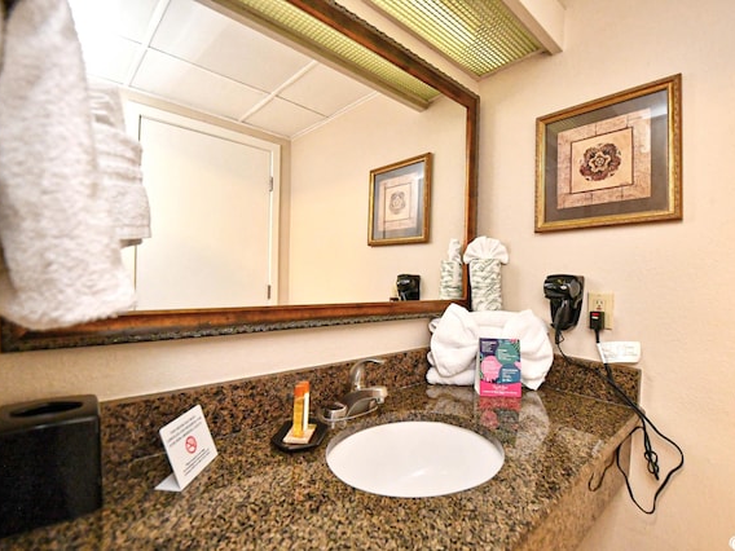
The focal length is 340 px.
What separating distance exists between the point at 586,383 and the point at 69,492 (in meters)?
1.19

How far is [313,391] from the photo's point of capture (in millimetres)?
856

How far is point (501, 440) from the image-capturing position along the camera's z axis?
72cm

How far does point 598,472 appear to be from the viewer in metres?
0.79

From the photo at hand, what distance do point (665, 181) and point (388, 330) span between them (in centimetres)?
85

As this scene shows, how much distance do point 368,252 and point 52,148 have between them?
827mm

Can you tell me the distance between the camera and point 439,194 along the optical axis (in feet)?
4.05

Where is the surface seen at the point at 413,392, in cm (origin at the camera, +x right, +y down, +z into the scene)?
(14, 35, 102)

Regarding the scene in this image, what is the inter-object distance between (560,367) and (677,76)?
85 centimetres

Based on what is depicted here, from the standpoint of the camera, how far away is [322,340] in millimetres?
894

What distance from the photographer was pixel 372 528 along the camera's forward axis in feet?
1.51

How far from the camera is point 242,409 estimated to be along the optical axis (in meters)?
0.75

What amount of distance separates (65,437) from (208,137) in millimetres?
603

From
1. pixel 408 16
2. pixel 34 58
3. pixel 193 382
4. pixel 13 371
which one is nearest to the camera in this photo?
pixel 34 58

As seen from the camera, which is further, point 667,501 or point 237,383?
point 667,501

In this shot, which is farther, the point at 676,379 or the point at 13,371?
the point at 676,379

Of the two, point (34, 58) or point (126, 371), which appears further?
point (126, 371)

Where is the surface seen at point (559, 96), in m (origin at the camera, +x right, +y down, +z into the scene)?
(0.63, -0.58, 1.10)

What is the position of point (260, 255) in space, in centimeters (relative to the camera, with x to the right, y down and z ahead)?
(-26, -5, 84)

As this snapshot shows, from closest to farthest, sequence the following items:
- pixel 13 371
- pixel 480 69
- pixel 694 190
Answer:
pixel 13 371 < pixel 694 190 < pixel 480 69

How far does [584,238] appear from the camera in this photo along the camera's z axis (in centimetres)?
104

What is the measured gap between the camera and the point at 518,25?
1.04m

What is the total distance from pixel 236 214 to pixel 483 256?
0.81 metres
